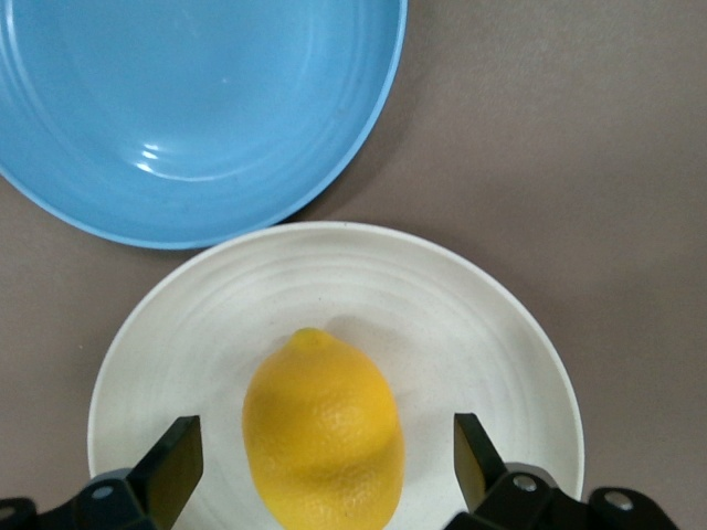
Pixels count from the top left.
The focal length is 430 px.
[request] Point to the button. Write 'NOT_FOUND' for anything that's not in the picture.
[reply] NOT_FOUND
[request] What's the depth of the spot at pixel (92, 197) in this frame (cm)?
[reply] 18.8
[request] Where in the image do you see the tape, and how far from the camera (in cm)? Write 'NOT_FOUND' for anything that's not in the picture.
[reply] NOT_FOUND
[request] Which one is more distant from the lens: the lemon or the spot at pixel (175, 138)? Write 'NOT_FOUND' for anything that's not in the picture.
[reply] spot at pixel (175, 138)
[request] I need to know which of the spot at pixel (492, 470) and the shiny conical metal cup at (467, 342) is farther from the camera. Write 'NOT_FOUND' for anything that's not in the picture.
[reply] NOT_FOUND
[request] At which pixel can you see the blue plate, and how far away, in cm? Write 'NOT_FOUND' for anything that's not in the picture.
[reply] (200, 110), 19.5 cm
